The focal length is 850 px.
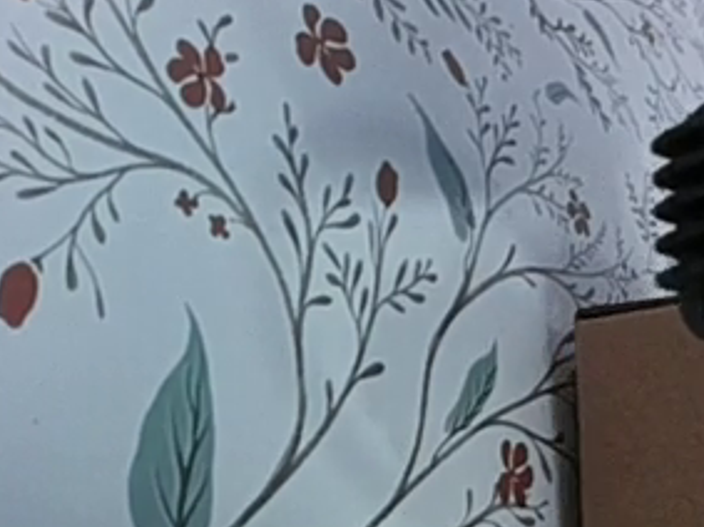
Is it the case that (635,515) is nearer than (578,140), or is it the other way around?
(635,515)

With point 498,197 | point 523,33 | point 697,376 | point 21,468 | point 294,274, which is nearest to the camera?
point 21,468

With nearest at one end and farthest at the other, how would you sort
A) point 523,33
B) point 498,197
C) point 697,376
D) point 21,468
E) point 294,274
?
1. point 21,468
2. point 294,274
3. point 697,376
4. point 498,197
5. point 523,33

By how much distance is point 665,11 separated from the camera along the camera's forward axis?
15.47 inches

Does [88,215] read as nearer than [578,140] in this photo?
Yes

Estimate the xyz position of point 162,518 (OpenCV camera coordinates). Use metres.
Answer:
(-0.024, 0.033, 0.104)

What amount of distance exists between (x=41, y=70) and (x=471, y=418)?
10.4 cm

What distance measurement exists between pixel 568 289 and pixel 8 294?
6.07 inches

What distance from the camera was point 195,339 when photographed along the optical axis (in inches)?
4.58

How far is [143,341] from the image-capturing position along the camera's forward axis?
0.359 feet

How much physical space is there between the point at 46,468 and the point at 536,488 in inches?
4.64

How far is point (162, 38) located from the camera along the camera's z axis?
0.13m

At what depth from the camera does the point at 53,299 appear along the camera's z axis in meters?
0.10

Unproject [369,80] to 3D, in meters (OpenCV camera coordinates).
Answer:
(0.004, -0.036, 0.167)

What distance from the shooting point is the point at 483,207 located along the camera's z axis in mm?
190

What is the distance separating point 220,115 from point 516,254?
90 millimetres

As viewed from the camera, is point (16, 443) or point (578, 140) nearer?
point (16, 443)

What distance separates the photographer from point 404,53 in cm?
18.0

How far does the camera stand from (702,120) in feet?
0.36

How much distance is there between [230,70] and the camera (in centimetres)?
13.6

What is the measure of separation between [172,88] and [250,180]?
1.9 centimetres

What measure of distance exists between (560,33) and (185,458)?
20.0 cm

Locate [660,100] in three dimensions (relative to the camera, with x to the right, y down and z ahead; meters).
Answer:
(0.128, -0.069, 0.333)
